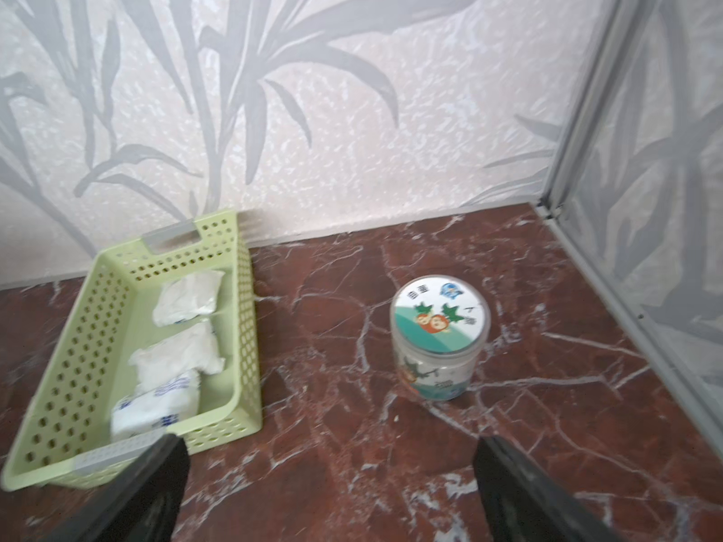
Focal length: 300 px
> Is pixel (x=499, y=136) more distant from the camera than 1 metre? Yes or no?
no
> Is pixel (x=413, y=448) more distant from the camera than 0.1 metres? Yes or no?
yes
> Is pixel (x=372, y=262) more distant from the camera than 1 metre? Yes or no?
no
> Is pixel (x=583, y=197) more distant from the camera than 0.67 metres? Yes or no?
no
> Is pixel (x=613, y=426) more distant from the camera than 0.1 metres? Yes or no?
yes
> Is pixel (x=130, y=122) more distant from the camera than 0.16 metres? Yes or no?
yes
